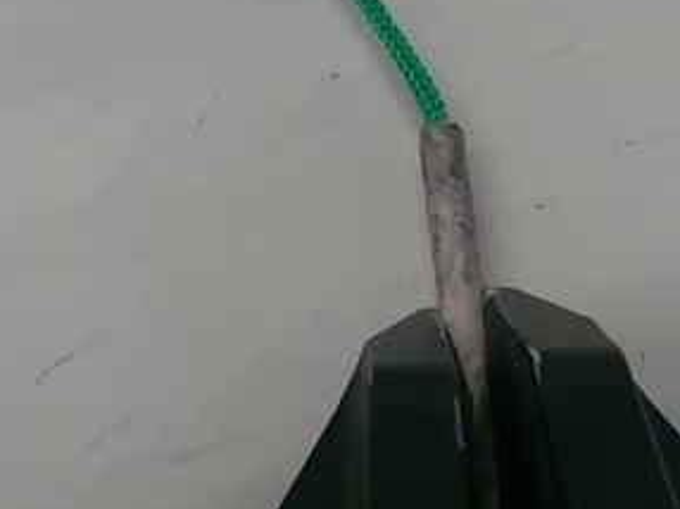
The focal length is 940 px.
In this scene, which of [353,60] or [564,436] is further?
[353,60]

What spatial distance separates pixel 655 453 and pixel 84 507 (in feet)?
0.201

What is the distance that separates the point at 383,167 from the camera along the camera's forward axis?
0.114 m

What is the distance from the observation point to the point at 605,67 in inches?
4.55

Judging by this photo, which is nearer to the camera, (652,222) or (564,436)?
(564,436)

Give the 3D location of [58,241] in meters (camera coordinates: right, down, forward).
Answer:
(-0.033, -0.002, 0.111)

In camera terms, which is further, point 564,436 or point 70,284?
point 70,284

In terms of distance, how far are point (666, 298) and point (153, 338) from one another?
0.059m

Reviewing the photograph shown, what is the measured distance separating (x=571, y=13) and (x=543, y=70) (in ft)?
0.033

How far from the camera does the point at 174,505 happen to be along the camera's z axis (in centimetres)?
10.0

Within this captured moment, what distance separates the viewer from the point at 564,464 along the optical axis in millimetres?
67

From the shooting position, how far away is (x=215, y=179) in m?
0.114

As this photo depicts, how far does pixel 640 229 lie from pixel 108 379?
0.063 meters

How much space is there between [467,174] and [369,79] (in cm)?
2.0

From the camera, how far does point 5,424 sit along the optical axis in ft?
0.339

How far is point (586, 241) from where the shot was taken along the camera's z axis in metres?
0.107

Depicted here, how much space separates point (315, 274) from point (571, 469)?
0.162 ft

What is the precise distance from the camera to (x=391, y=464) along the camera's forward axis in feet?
0.219

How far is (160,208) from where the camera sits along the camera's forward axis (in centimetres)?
11.3

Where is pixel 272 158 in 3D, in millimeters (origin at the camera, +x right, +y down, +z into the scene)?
(-8, -12, 115)

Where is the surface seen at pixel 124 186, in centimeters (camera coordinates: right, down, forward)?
(-2.6, -0.8, 11.4)
